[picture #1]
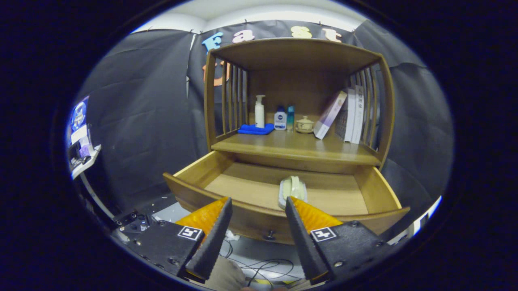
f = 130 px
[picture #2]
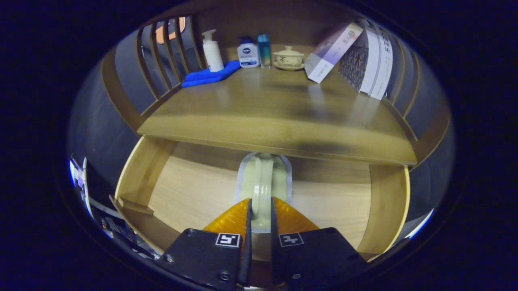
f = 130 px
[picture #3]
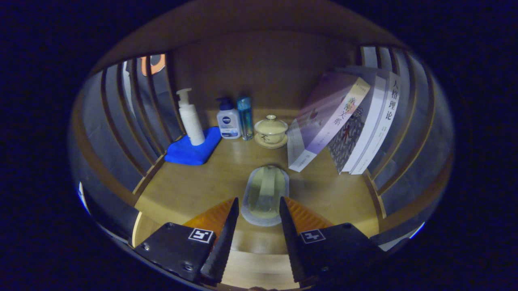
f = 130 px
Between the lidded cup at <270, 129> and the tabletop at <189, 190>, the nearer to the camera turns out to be the tabletop.
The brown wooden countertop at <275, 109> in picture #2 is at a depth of 175 millimetres.
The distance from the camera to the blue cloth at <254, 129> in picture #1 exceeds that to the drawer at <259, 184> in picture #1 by 176 millimetres.
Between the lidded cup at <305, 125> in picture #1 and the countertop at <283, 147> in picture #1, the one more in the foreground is the countertop.
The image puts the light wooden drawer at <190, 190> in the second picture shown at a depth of 224 millimetres.
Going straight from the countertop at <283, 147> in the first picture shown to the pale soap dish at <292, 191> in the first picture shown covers 157 millimetres.
